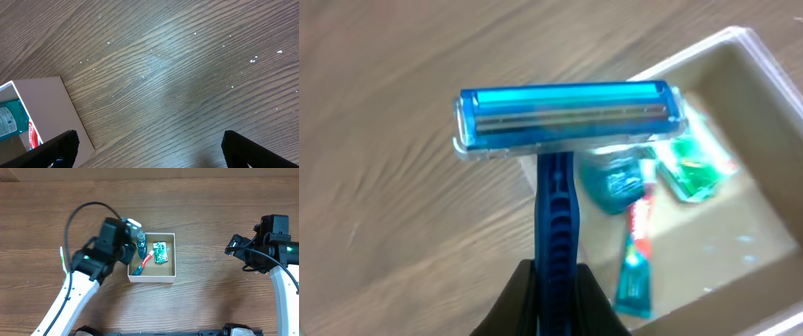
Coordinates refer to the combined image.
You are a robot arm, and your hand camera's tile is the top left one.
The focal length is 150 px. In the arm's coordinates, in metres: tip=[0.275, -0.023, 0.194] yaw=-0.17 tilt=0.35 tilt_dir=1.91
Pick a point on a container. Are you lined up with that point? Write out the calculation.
Container: at (46, 107)
Where the gripper would land: (167, 88)
Offset right in the picture ≈ -0.214 m
Offset up in the picture ≈ -0.032 m
Picture right, in the arm's axes = (cos(yaw), sin(yaw)) = (cos(-0.17), sin(-0.17)) = (0.986, -0.169)
Picture up, in the arm's axes = (-sin(yaw), cos(yaw)) = (0.169, 0.986)
Move = offset right × picture right + offset up × picture up = -0.214 × (0.986, -0.169) + (-0.032) × (0.169, 0.986) = (-0.216, 0.005) m
New position = tip + move = (0.275, -0.023) + (-0.216, 0.005) = (0.059, -0.018) m
Distance to move = √((-0.216)² + 0.005²) = 0.216 m
Lined up (within 0.02 m)? 0.216 ≥ 0.02, so no
